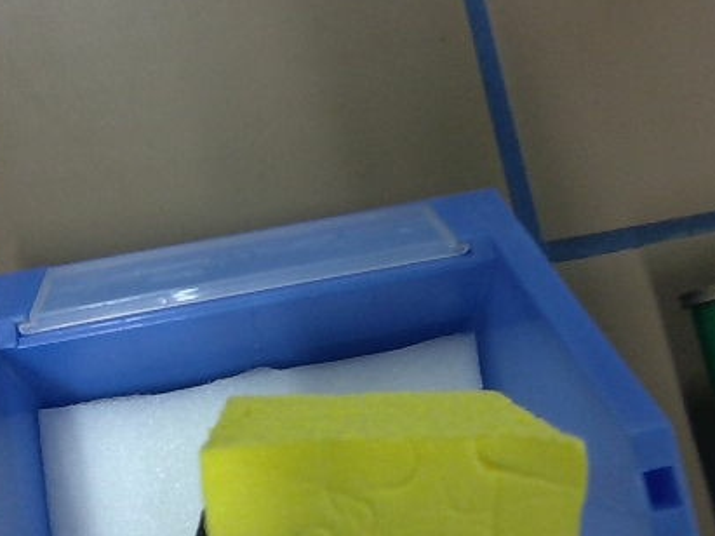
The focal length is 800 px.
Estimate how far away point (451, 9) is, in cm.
37.6
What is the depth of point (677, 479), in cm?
20.3
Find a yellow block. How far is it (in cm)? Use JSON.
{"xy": [397, 531], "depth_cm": 12.2}
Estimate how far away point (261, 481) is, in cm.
12.4
